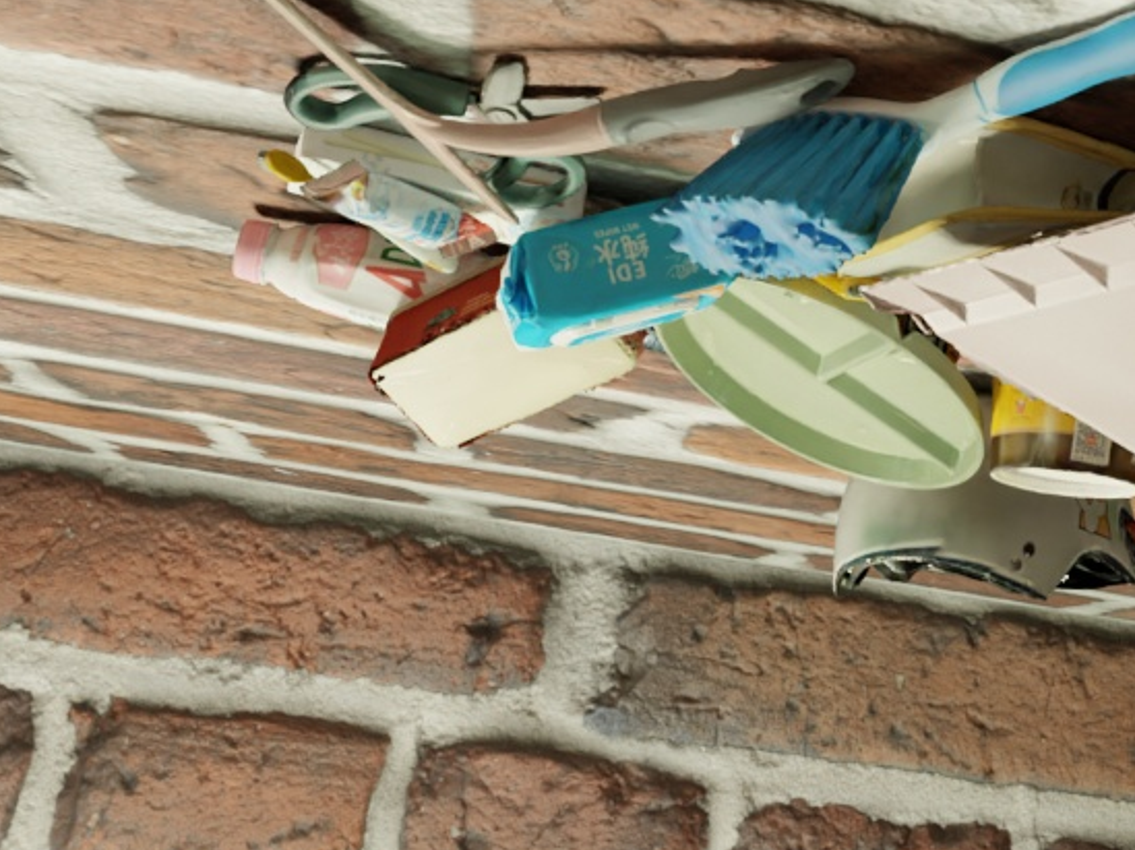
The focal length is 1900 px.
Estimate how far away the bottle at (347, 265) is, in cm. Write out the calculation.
Endpoints: (247, 219), (437, 291)
Actual size ~ 13.3 cm
Size in pixels = sqrt((437 - 247)**2 + (291 - 219)**2) = 203 px
Distance from the camera = focal length * actual size / size in pixels = 1900 * 13.3 / 203 = 124.5 cm
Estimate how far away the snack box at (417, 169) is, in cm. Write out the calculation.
Endpoints: (290, 186), (586, 190)
Actual size ~ 16.7 cm
Size in pixels = sqrt((586 - 290)**2 + (190 - 186)**2) = 296 px
Distance from the camera = focal length * actual size / size in pixels = 1900 * 16.7 / 296 = 107.2 cm
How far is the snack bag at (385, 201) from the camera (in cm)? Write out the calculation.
Endpoints: (282, 153), (479, 250)
Actual size ~ 11.9 cm
Size in pixels = sqrt((479 - 282)**2 + (250 - 153)**2) = 220 px
Distance from the camera = focal length * actual size / size in pixels = 1900 * 11.9 / 220 = 102.8 cm
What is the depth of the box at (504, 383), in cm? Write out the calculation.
Endpoints: (420, 433), (634, 339)
Actual size ~ 14.5 cm
Size in pixels = sqrt((634 - 420)**2 + (433 - 339)**2) = 234 px
Distance from the camera = focal length * actual size / size in pixels = 1900 * 14.5 / 234 = 117.7 cm
